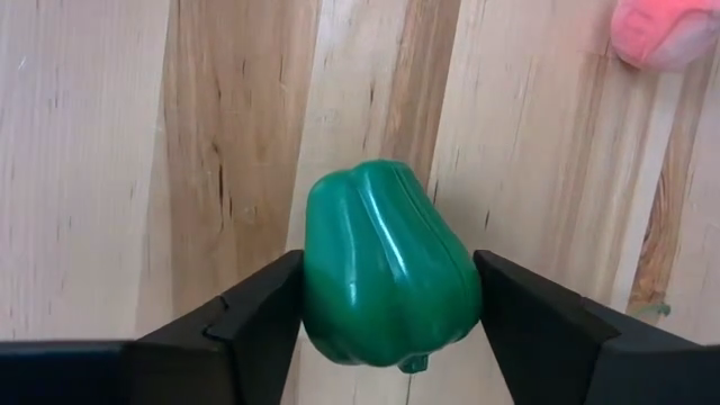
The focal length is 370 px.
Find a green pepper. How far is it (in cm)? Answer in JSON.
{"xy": [394, 298], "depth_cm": 8.5}
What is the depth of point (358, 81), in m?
0.118
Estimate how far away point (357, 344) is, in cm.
8.5
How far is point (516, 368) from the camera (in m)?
0.082
